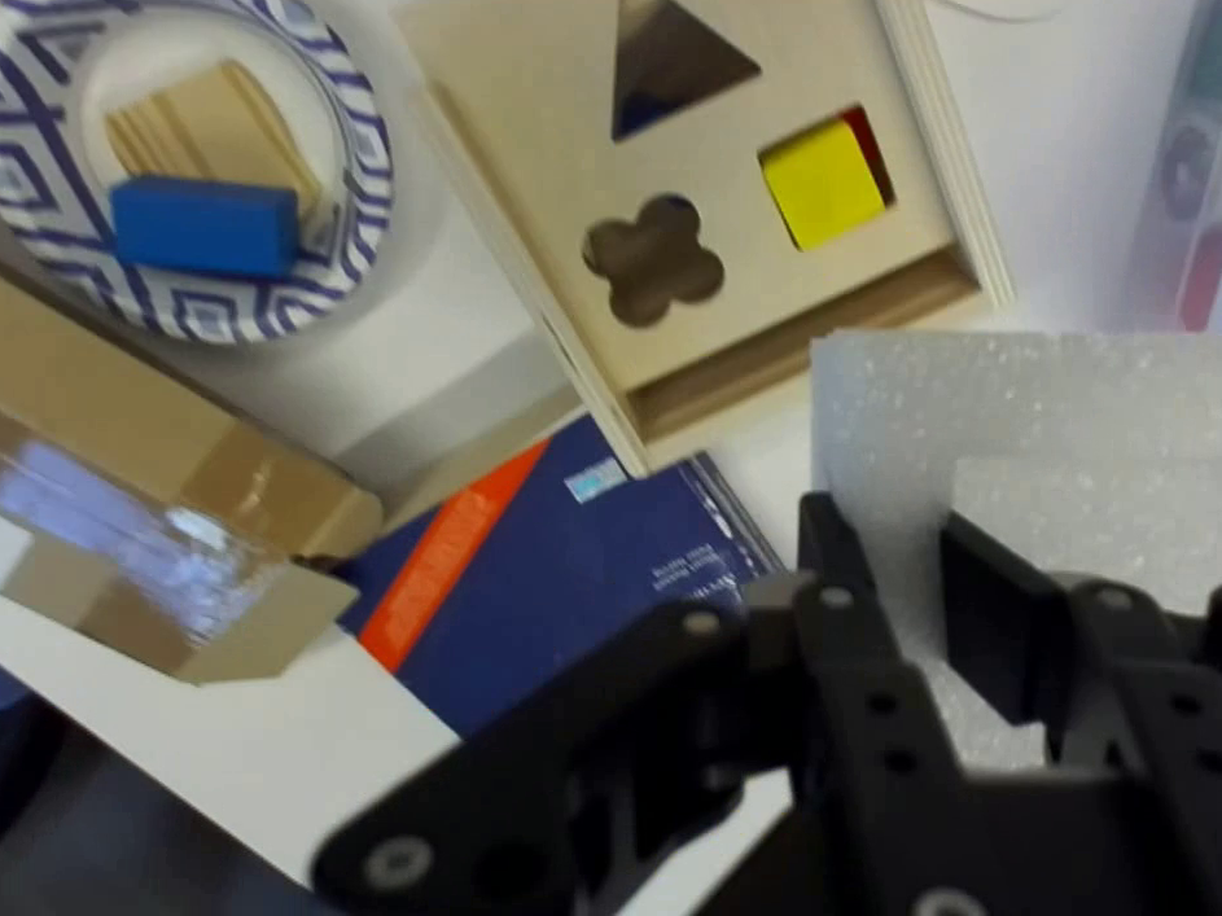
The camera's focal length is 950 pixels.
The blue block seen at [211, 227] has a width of 34 mm.
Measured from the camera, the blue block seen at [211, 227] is 364 mm away.
